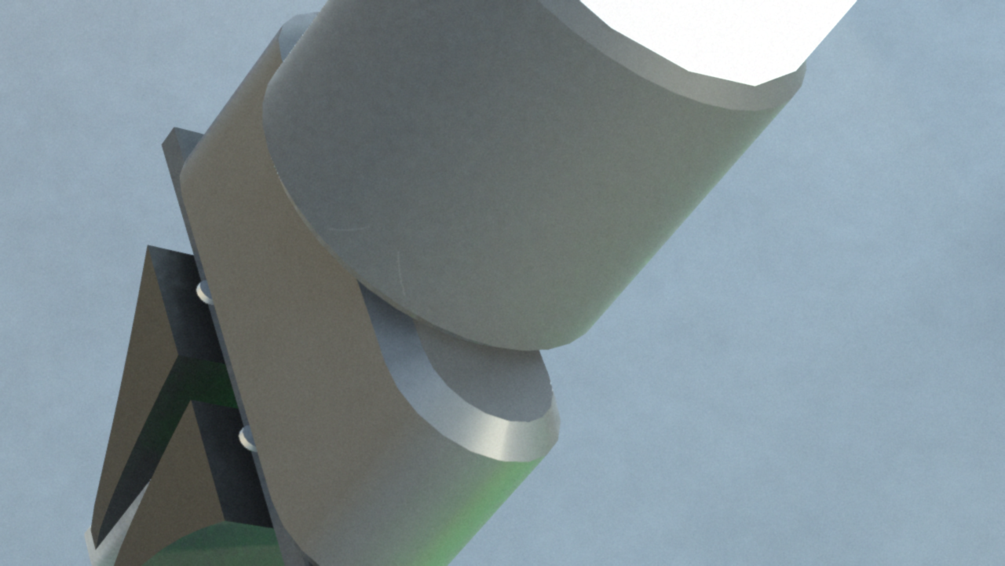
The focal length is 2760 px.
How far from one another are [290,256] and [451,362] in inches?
1.66

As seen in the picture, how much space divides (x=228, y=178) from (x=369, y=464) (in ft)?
0.237

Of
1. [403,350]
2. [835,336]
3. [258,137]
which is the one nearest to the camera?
[403,350]

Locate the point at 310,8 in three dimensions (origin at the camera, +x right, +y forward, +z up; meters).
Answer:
(-0.173, 2.497, 0.248)

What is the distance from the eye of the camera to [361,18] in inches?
17.08

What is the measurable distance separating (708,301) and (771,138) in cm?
20.8

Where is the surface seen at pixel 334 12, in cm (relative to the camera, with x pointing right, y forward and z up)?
(-2.7, 44.4, 4.3)

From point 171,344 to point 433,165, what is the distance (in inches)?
3.39

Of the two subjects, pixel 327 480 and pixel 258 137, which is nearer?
pixel 327 480

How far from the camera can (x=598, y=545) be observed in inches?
81.06

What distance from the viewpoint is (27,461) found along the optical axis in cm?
210.9

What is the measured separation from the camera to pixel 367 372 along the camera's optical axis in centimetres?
44.4

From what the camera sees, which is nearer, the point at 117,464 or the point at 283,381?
the point at 283,381

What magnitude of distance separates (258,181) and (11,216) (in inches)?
73.00

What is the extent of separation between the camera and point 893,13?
8.211 ft

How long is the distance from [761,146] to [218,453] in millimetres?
1921

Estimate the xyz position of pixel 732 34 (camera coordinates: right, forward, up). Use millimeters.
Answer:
(34, 412, 37)

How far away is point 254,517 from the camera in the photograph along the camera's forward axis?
0.471m

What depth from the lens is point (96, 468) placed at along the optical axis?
2105mm

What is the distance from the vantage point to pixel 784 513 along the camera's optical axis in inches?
82.00

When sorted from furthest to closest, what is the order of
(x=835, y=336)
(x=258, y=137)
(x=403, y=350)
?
(x=835, y=336)
(x=258, y=137)
(x=403, y=350)

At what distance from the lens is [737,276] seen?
89.04 inches
